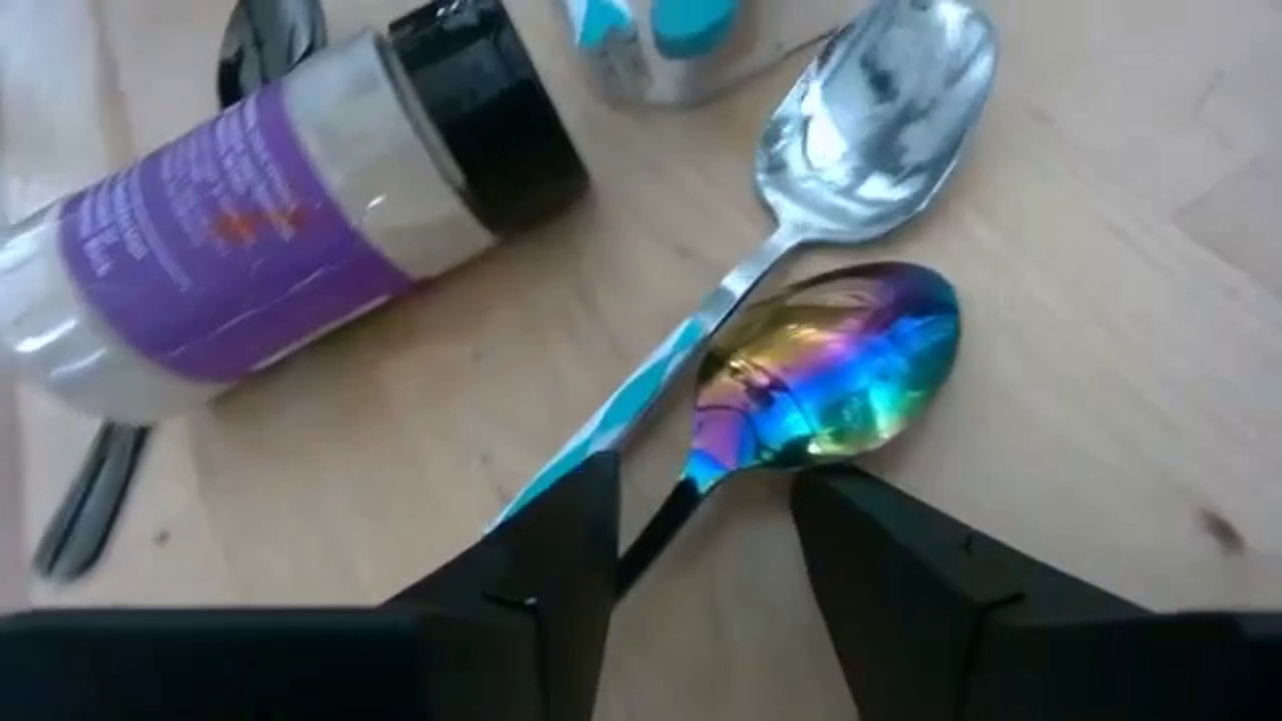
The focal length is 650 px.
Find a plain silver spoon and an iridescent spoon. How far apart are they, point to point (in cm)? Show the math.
Plain silver spoon: at (872, 101), depth ≈ 11.3 cm
Iridescent spoon: at (822, 381), depth ≈ 9.4 cm
Difference in the image plane ≈ 5.1 cm
Depth difference = 11.3 - 9.4 = 1.9 cm
Straight-line distance = √(difference in the image plane² + depth difference²) = √(5.1² + 1.9²) = 5.4 cm
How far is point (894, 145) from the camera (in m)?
0.111
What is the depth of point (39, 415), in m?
0.148
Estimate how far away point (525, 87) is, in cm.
10.9
